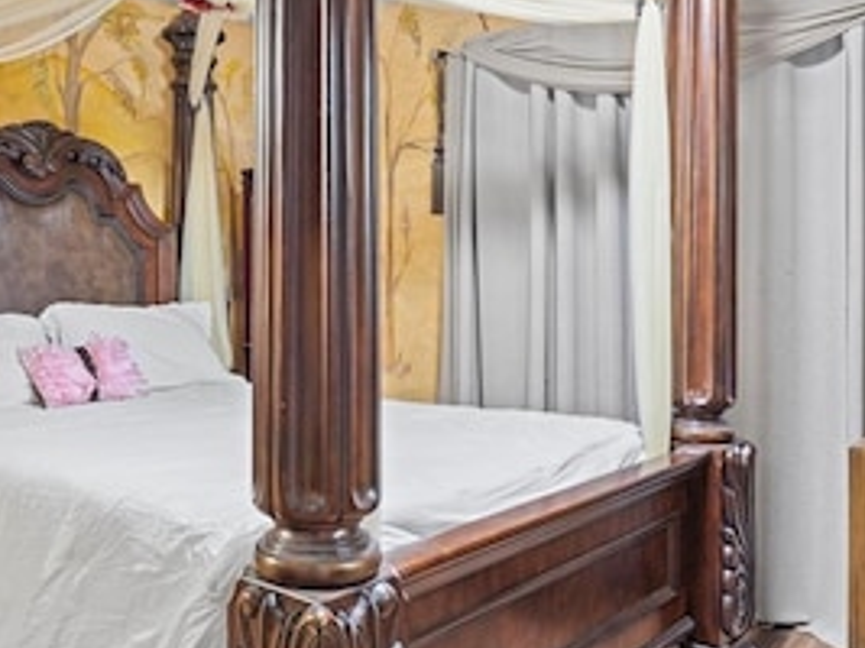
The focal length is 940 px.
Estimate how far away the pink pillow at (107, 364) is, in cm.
337.1
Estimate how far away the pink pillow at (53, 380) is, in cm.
320.5
